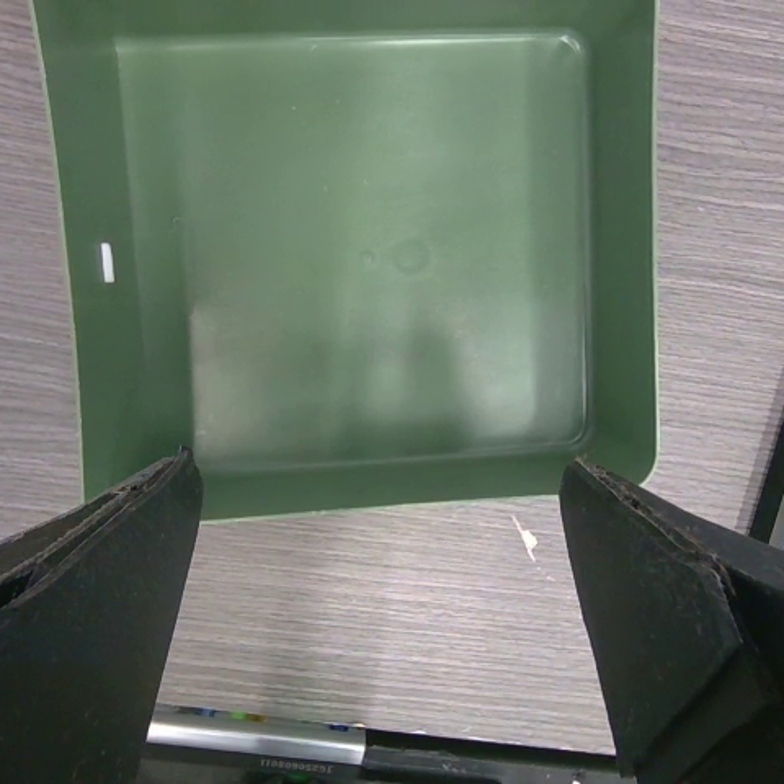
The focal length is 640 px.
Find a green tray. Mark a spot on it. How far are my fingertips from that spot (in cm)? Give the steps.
Where the fingertips would meet: at (383, 474), depth ~ 14.9 cm
Green tray: at (358, 221), depth ~ 26.4 cm
Forward = object depth - fingertip depth = 26.4 - 14.9 = 11.5 cm
Right of the fingertips ~ -1.3 cm
Down from the fingertips ~ -9.0 cm
Straight-line distance = sqrt(forward**2 + right**2 + down**2) = sqrt(11.5**2 + (-1.3)**2 + (-9.0)**2) = 14.7 cm
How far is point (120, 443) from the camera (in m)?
0.230
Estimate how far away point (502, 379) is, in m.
0.275
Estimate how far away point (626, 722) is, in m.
0.110
